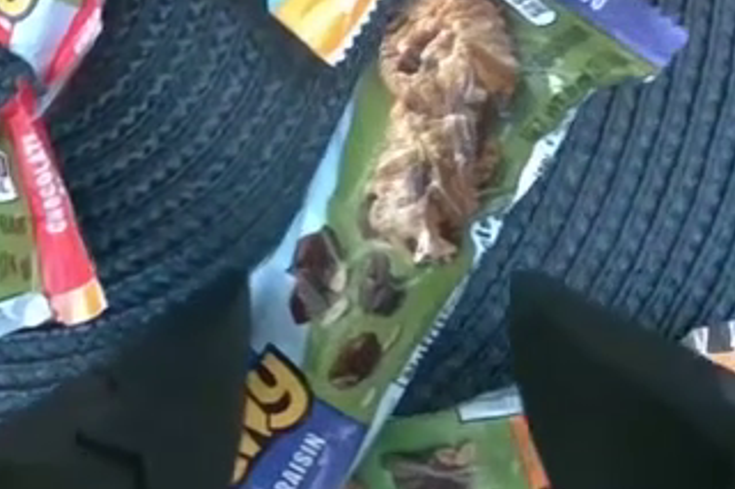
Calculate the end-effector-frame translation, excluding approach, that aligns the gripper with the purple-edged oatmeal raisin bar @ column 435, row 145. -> Roughly 8 millimetres to the right and 21 millimetres up.
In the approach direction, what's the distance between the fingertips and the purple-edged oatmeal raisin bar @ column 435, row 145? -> Around 9 millimetres forward.
